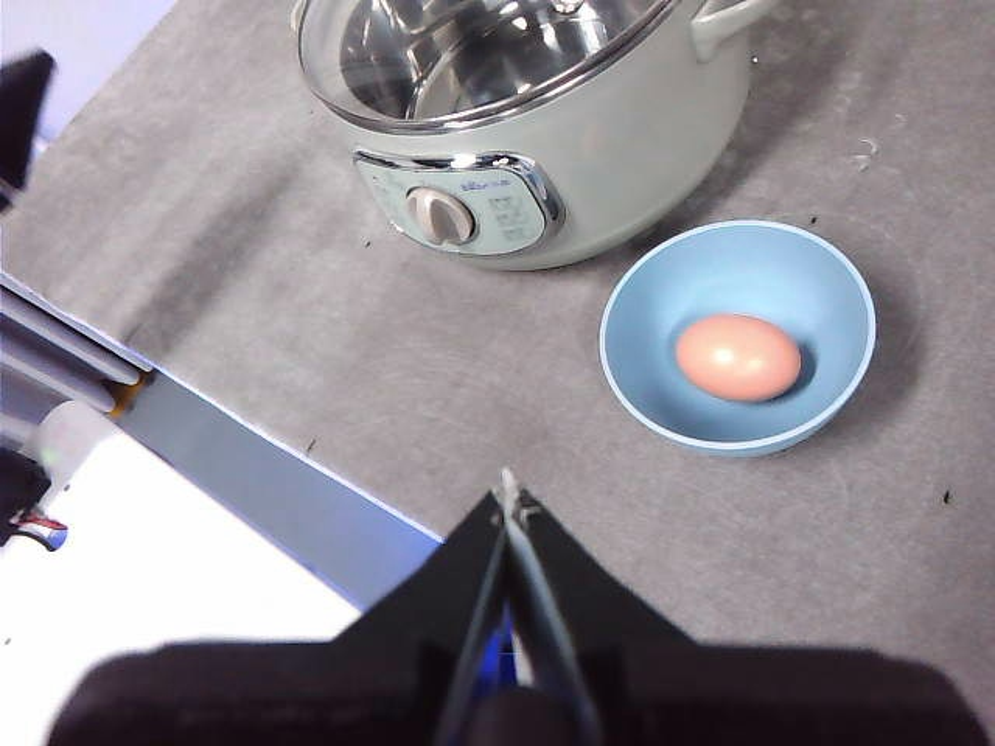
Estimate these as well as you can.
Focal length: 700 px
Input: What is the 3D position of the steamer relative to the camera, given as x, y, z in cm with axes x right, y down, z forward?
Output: (5.6, -11.4, 34.7)
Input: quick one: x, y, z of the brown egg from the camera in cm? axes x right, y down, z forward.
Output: (10.8, -0.7, 33.2)
